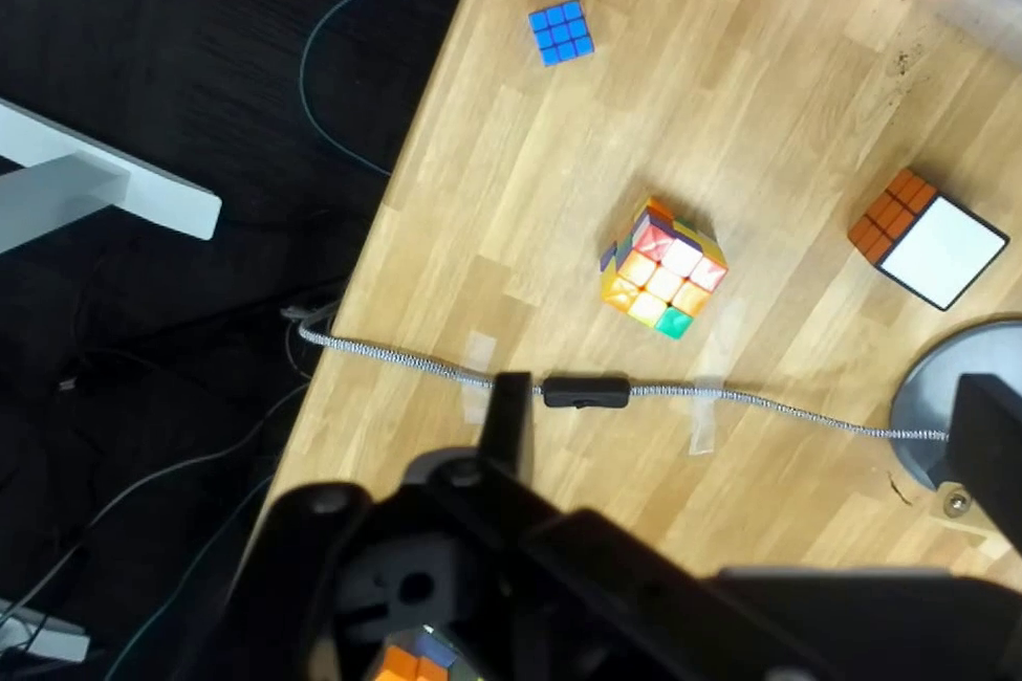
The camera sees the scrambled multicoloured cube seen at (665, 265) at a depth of 44.1 cm.
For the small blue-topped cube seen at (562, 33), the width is 2.9 cm.
